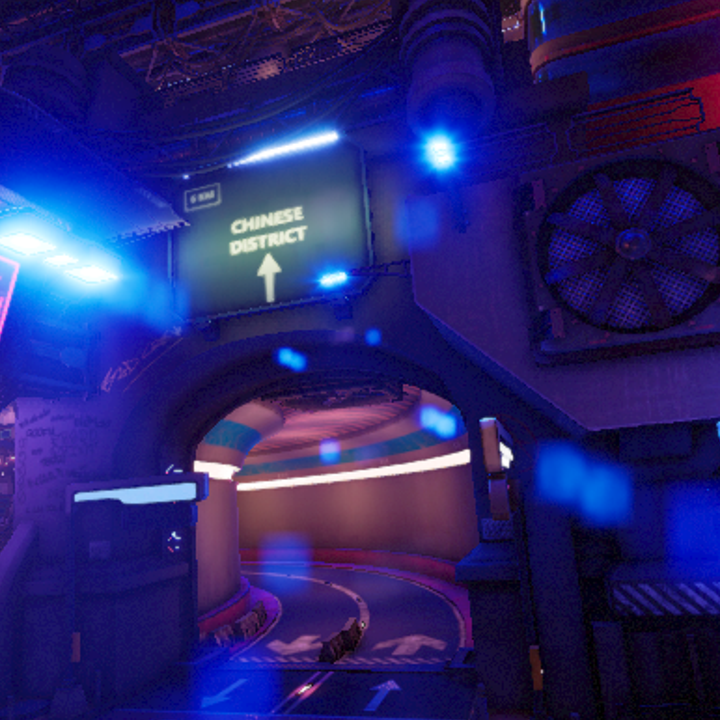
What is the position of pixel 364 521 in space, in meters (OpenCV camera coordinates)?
(0.42, 14.78, 53.70)

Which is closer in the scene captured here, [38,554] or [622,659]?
[622,659]

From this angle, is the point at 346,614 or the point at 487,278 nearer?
the point at 487,278

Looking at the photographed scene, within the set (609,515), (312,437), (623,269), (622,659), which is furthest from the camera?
(312,437)

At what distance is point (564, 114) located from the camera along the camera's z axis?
19519mm

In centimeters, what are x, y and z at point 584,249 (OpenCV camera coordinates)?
(483, -235, 1300)

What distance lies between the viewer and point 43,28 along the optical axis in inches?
2017

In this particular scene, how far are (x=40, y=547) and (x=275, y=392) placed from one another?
36.3 ft

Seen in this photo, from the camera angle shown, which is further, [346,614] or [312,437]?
[312,437]

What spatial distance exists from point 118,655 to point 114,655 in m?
0.16

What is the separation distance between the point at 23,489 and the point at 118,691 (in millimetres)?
8532

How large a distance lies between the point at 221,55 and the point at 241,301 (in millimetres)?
30779

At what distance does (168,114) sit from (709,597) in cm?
2779

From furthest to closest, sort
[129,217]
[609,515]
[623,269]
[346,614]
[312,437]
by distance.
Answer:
[312,437]
[346,614]
[129,217]
[609,515]
[623,269]

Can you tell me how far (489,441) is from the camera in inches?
381

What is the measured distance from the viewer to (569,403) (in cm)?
1297

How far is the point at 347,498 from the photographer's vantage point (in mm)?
56004

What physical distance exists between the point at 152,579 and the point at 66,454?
19.1 feet

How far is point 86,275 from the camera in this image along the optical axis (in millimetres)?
3448

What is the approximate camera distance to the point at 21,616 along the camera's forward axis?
70.0ft

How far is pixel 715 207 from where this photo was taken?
480 inches

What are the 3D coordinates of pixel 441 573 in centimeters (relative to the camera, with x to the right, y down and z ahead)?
(562, 1488, 4079)

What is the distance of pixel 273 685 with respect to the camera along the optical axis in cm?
2050
